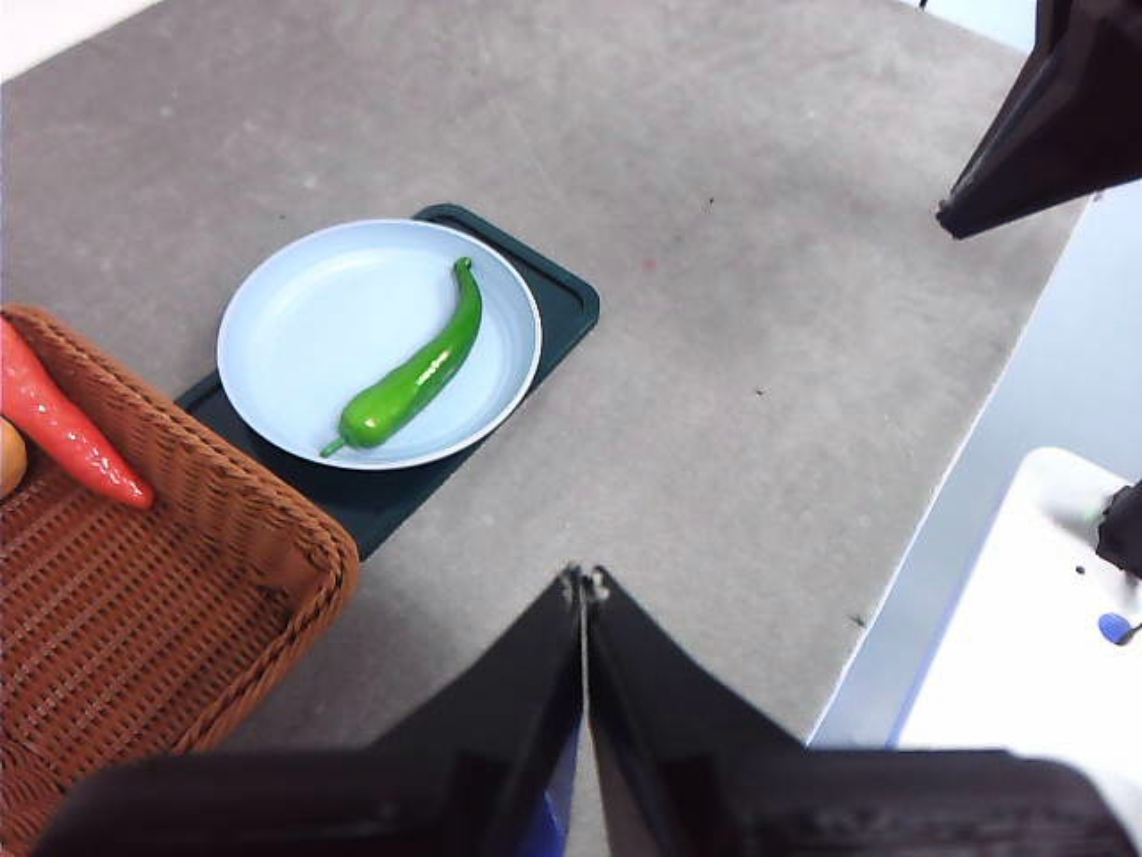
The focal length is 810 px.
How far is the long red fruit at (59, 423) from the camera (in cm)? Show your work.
True size: about 2.8 cm
Opposite edges: (36, 443), (78, 408)
Size in the image = sqrt((78 - 36)^2 + (443 - 408)^2) = 55 px
Distance from the camera = focal length * true size / size in the image = 810 * 2.8 / 55 = 41.2 cm
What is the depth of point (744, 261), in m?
0.610
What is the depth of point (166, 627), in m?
0.428
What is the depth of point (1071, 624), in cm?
46.6
